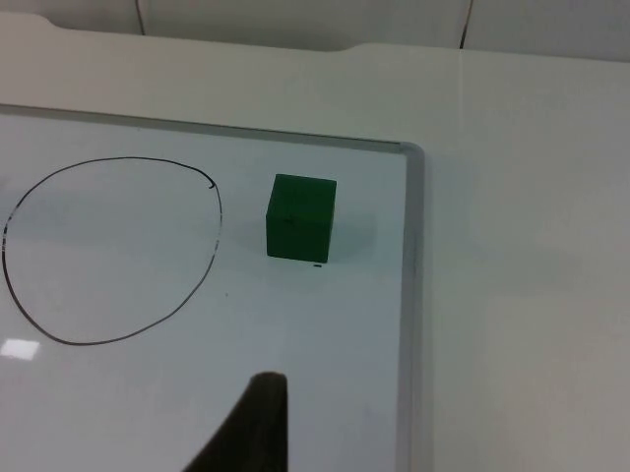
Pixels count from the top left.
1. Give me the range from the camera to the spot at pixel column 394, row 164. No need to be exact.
0.56 metres
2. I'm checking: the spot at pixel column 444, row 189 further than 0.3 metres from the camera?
yes
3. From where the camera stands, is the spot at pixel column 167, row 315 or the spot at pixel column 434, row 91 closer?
the spot at pixel column 167, row 315
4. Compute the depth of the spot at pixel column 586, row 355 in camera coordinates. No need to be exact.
0.43 metres
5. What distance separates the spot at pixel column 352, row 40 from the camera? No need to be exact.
0.74 metres
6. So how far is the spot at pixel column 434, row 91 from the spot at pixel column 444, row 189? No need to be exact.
0.15 metres
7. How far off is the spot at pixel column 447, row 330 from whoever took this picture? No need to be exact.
0.44 metres
